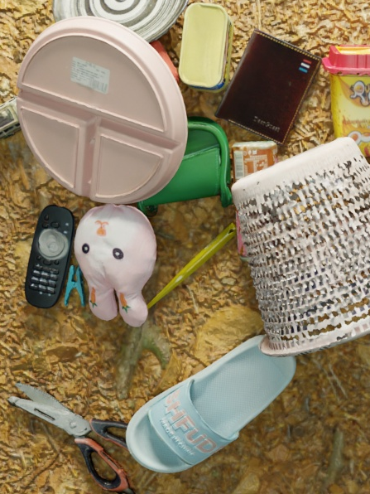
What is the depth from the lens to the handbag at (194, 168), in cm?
95.2
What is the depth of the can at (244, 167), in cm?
95.3
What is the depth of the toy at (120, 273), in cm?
96.0
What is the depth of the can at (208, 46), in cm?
92.2
